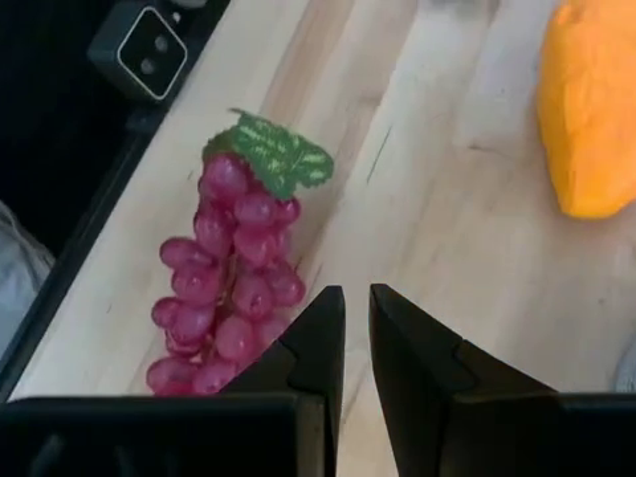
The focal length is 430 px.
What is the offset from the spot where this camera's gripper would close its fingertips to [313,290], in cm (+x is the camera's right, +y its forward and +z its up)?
(-1.4, 11.6, -1.0)

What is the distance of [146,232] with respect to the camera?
0.874 feet

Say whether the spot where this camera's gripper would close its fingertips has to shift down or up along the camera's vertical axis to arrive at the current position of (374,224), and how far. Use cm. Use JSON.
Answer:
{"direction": "up", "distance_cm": 2.5}

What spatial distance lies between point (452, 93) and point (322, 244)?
0.114 meters

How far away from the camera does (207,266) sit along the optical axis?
0.614ft

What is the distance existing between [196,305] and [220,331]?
0.015 metres

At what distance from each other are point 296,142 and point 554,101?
11.7cm

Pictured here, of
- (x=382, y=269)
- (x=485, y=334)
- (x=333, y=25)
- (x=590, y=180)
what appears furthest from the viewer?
(x=333, y=25)

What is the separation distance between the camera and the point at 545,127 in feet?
0.645

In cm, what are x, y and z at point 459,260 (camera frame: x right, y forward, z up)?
(6.9, 21.0, -1.1)

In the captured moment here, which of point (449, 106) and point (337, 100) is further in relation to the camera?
point (337, 100)

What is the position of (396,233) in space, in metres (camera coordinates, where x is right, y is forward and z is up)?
(0.041, 0.223, 0.002)

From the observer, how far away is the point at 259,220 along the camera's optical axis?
182mm

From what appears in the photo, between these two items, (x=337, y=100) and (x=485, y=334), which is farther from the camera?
(x=337, y=100)

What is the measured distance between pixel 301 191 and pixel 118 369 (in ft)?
0.465

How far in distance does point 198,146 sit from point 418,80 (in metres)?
0.143

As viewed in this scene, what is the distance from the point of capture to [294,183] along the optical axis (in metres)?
0.197

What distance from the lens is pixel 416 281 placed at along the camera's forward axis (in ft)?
0.697

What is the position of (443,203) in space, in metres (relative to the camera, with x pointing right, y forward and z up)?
(0.065, 0.222, 0.018)

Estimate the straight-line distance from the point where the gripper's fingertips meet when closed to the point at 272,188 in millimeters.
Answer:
91

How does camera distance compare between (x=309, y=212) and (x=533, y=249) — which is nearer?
(x=533, y=249)

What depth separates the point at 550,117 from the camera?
19.2 cm

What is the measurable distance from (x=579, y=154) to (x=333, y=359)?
6.21 inches

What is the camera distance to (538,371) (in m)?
0.185

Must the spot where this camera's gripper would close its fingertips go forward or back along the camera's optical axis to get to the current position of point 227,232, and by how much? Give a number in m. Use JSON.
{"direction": "forward", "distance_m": 0.079}

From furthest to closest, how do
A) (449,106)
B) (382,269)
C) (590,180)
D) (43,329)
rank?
(43,329), (449,106), (382,269), (590,180)

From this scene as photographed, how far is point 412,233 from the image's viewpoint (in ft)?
0.726
